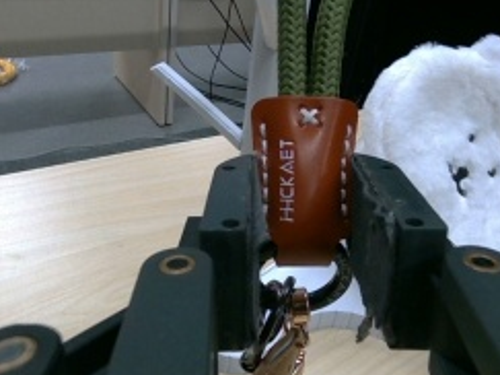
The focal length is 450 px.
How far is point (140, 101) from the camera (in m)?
1.809
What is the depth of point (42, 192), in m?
0.361
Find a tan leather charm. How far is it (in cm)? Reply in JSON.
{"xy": [303, 126], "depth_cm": 10.1}
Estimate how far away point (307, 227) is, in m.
0.103
